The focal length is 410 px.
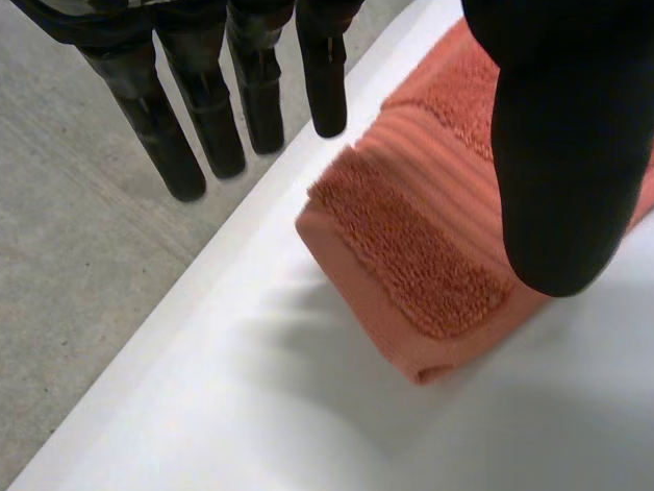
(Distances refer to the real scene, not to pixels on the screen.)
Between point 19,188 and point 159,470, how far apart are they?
37.3cm

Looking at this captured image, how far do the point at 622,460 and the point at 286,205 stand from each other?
1.026 feet

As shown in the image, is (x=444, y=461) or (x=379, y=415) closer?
(x=444, y=461)

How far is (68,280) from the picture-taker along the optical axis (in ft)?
1.428

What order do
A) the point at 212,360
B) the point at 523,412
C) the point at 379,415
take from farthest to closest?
the point at 212,360 > the point at 379,415 > the point at 523,412

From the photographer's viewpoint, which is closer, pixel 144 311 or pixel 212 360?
pixel 212 360

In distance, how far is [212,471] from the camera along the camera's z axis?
15.8 cm

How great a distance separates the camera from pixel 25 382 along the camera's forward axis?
1.317ft

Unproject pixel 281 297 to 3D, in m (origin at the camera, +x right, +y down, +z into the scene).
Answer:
(-0.025, 0.029, 0.229)

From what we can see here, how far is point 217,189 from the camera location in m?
0.551

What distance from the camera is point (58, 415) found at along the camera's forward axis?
1.356 feet

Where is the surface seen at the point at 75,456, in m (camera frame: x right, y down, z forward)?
(-0.187, 0.157, 0.300)

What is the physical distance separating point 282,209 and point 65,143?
0.277m

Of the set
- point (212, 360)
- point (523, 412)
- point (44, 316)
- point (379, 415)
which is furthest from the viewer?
point (44, 316)

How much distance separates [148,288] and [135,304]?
24 millimetres

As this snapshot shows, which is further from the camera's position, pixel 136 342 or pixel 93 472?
pixel 136 342

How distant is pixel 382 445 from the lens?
0.113 metres

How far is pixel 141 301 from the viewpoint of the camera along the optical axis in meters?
0.475

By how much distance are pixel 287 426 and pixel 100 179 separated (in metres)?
0.429

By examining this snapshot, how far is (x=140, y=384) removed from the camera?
12.14 inches

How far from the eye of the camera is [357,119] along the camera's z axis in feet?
1.329

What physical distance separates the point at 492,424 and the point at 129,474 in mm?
195

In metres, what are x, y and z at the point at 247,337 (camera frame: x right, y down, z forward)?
(-0.044, 0.051, 0.225)
